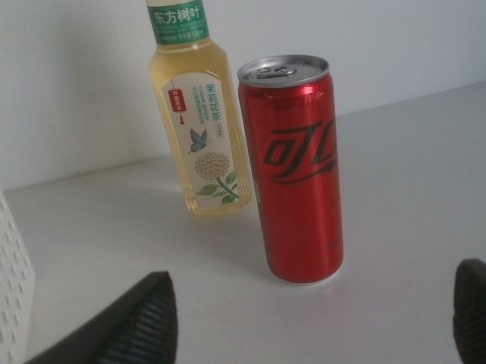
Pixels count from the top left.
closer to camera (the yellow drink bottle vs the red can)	The red can
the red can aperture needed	5.2 centimeters
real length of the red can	15.3 centimeters
